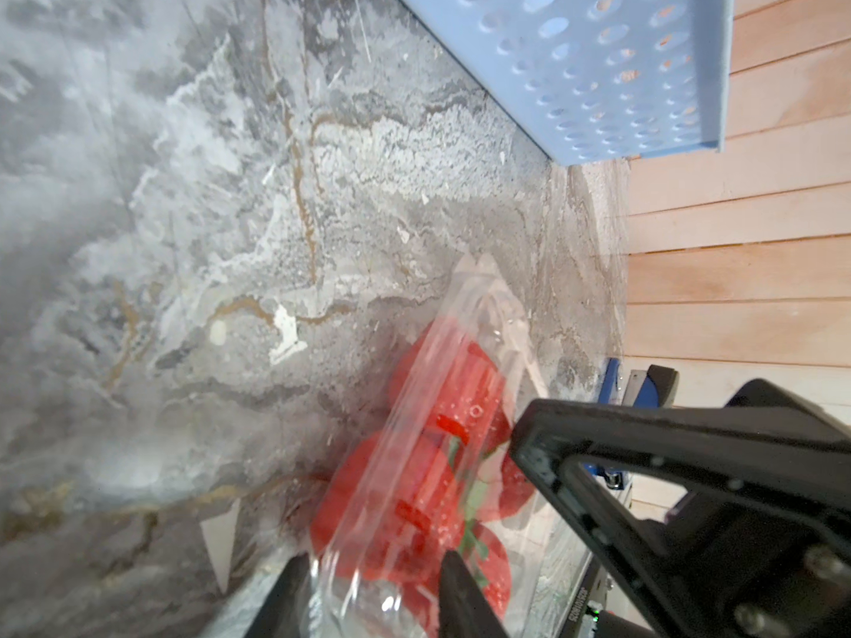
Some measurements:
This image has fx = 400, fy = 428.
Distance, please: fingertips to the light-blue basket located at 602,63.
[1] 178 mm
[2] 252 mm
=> [1] 178 mm
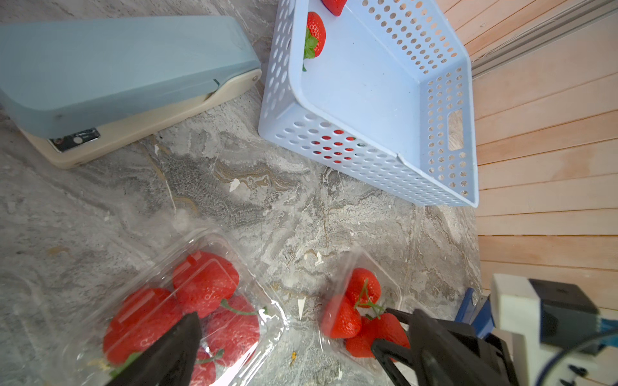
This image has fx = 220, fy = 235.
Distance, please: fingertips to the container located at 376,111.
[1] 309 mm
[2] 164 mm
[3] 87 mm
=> [1] 309 mm
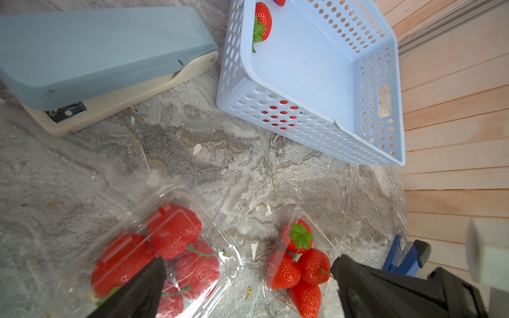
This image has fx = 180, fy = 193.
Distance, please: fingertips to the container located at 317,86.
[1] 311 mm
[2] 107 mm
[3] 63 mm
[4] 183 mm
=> [1] 311 mm
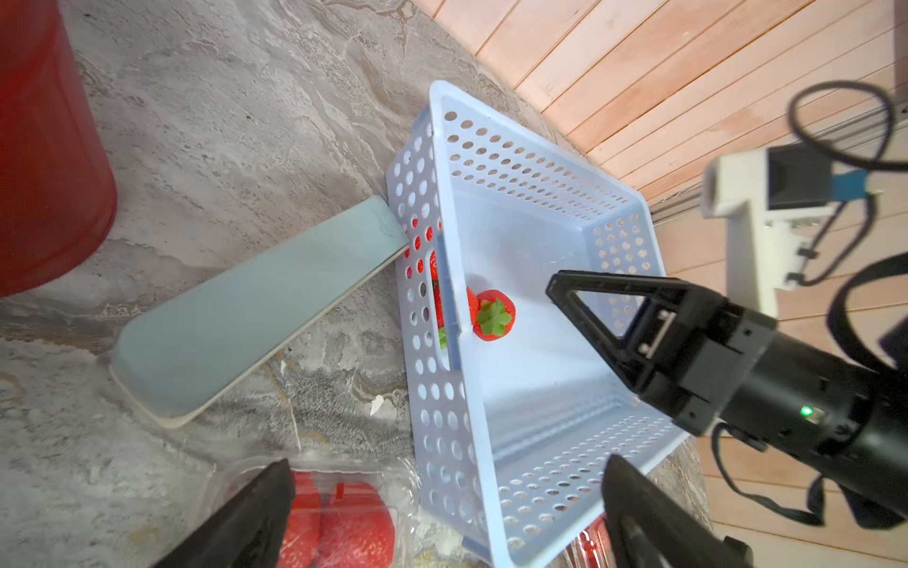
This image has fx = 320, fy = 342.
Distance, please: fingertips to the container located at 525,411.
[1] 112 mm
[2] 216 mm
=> [2] 216 mm
